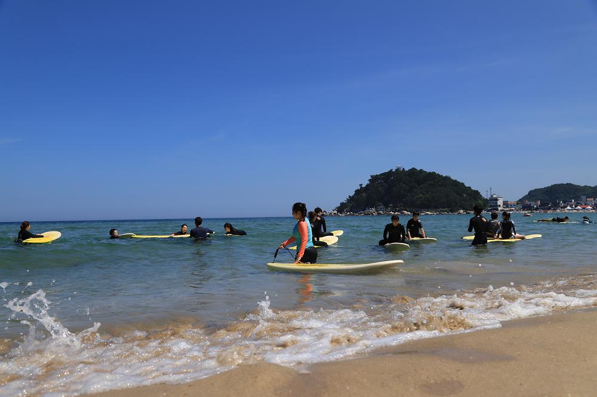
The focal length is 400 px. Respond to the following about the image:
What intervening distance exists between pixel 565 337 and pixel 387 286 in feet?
11.8

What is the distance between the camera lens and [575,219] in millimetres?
52219

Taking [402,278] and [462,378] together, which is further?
[402,278]

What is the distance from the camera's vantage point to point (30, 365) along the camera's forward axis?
3025 millimetres

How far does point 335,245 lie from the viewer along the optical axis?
15.7 metres

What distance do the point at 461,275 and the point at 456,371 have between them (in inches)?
220

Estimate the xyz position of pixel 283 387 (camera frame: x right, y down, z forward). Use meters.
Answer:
(-0.08, 1.09, 2.30)

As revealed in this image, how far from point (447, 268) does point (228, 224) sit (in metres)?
12.9

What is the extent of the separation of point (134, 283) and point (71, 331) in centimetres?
307

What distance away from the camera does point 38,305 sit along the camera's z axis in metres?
5.45

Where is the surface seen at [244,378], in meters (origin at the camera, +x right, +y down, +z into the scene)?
(-0.33, 1.10, 2.43)

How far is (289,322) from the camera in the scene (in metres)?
4.14

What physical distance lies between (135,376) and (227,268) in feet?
20.8

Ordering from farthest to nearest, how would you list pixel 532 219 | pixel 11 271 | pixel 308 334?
pixel 532 219 → pixel 11 271 → pixel 308 334

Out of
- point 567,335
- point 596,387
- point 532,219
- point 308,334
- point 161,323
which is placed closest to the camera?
point 596,387

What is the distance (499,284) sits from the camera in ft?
21.1

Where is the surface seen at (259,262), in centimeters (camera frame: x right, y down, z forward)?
(-99, 164, 1014)

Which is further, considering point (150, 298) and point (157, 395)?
point (150, 298)

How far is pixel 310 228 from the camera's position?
8.35 meters

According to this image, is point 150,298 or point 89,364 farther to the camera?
point 150,298

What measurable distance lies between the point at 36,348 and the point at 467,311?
4.10 metres

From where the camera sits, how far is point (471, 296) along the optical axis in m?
5.32

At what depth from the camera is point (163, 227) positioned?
41906 millimetres
